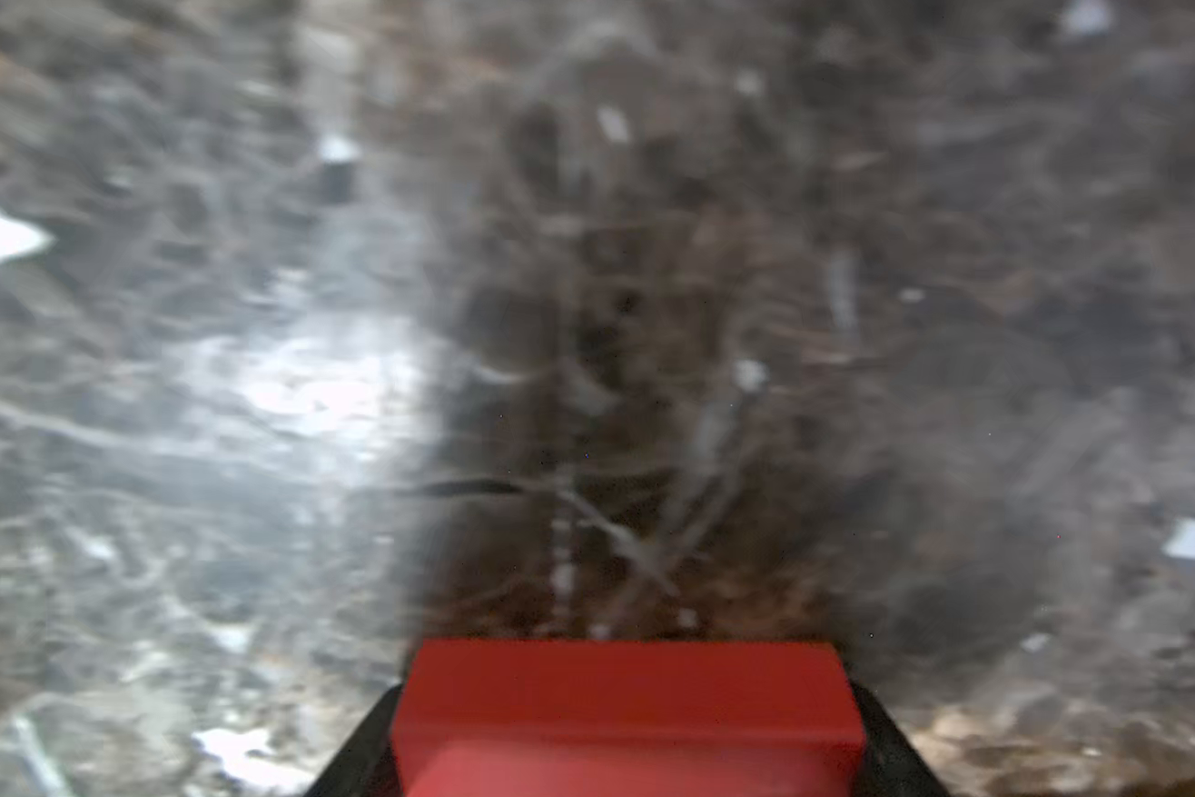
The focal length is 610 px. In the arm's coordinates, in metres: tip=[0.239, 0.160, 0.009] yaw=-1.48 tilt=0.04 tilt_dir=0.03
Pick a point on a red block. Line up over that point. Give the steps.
Red block: at (581, 755)
Going straight down, the gripper lands at: (622, 709)
Error right in the picture ≈ -0.005 m
Error up in the picture ≈ 0.010 m (measured parallel to the ground, though from here the point appears below the landing spot)
Picture right, in the arm's axes = (cos(yaw), sin(yaw)) = (cos(-1.48), sin(-1.48)) = (0.091, -0.996)
Picture up, in the arm's axes = (-sin(yaw), cos(yaw)) = (0.996, 0.091)
Move = error right × picture right + error up × picture up = -0.005 × (0.091, -0.996) + 0.010 × (0.996, 0.091) = (0.010, 0.006) m
New position = tip + move = (0.239, 0.160) + (0.010, 0.006) = (0.249, 0.166) m
Length of the move = √(0.010² + 0.006²) = 0.012 m
Lined up already (within 0.02 m)? 0.012 < 0.02, so yes
